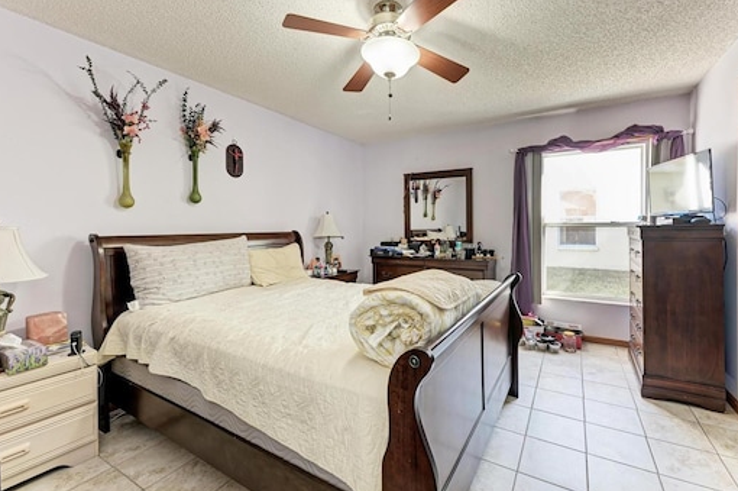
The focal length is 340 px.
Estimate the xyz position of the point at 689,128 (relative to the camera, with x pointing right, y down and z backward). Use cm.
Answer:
(305, -111, -289)

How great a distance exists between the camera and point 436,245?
4234 millimetres

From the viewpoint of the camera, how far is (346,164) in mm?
4815

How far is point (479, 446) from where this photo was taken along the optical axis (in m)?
1.76

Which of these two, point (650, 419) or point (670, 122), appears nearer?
point (650, 419)

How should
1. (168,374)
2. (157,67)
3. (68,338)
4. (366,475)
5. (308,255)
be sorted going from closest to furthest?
(366,475) < (168,374) < (68,338) < (157,67) < (308,255)

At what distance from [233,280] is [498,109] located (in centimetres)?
303

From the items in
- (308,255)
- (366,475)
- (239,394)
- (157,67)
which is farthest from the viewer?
(308,255)

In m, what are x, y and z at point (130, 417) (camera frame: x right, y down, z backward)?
(-1.60, 1.16, -2.59)

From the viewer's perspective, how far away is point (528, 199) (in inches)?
146

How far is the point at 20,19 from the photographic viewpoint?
7.24 feet

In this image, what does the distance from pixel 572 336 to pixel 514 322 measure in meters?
1.42

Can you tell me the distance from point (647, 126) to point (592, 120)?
0.51m

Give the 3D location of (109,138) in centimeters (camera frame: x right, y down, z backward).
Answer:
(-184, -78, -261)

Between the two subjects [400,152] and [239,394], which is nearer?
[239,394]

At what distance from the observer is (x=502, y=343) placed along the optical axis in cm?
222

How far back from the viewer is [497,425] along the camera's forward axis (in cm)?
222

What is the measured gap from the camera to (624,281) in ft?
11.2

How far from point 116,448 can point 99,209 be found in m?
1.54

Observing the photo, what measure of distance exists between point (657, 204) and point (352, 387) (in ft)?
9.64

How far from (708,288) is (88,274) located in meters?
4.26

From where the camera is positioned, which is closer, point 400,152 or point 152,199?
point 152,199

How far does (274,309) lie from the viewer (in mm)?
2192
